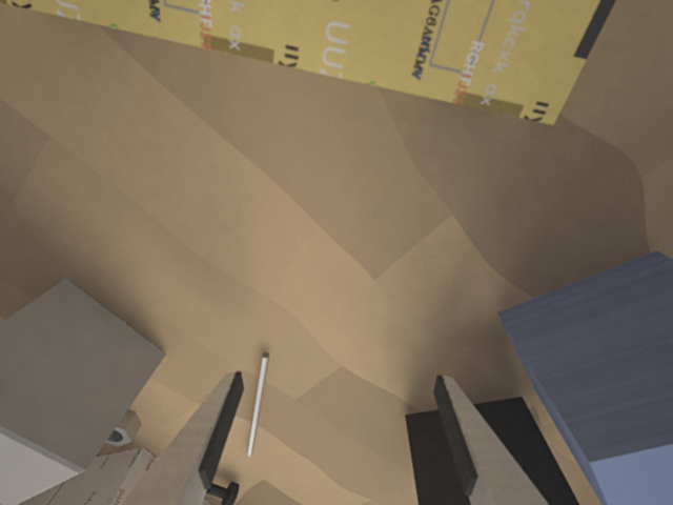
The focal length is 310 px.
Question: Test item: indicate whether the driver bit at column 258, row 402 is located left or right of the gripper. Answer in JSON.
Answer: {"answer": "left"}

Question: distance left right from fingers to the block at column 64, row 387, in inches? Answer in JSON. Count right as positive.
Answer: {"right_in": -3.2}

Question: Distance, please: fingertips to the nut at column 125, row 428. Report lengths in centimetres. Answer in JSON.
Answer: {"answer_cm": 10.7}

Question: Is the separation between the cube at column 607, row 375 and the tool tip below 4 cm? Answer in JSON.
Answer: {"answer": false}

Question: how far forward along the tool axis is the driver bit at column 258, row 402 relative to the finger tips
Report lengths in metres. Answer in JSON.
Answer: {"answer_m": 0.015}

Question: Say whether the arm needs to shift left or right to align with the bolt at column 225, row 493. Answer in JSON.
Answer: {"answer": "left"}

